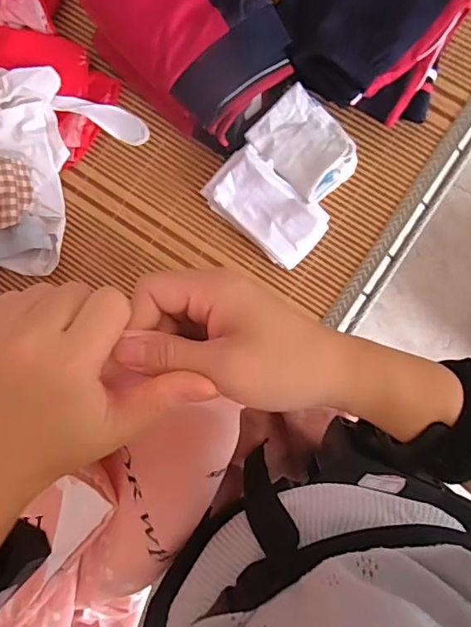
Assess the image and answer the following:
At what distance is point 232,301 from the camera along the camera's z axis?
0.761 feet

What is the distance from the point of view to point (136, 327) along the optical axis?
0.245 meters

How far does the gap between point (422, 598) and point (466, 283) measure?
3.490 ft

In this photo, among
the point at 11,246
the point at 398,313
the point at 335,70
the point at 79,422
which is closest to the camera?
the point at 79,422

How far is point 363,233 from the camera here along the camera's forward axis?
77.5 centimetres

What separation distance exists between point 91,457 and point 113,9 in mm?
619

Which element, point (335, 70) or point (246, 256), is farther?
point (246, 256)

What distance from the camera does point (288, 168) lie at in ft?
2.460

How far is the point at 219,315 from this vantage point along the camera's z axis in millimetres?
237

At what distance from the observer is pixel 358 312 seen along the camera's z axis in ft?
2.535

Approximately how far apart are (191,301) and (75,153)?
0.646 meters

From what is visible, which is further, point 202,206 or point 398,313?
point 398,313

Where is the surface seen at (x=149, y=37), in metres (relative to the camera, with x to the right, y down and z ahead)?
(-0.111, -0.355, 0.647)

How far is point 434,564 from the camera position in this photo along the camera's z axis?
1.097 feet

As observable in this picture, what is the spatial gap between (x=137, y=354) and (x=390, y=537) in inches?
10.71

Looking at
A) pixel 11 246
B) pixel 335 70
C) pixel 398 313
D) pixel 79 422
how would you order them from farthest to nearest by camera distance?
pixel 398 313 → pixel 11 246 → pixel 335 70 → pixel 79 422

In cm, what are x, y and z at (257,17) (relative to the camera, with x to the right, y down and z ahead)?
(2.7, -38.1, 65.7)

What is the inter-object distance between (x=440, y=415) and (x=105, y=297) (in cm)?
16.7

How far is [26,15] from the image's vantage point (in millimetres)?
768

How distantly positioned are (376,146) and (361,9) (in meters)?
0.186

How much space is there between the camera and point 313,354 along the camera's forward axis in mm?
234

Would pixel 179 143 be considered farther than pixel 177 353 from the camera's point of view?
Yes

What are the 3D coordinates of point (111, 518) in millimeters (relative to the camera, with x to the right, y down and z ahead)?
(-133, 219, 538)
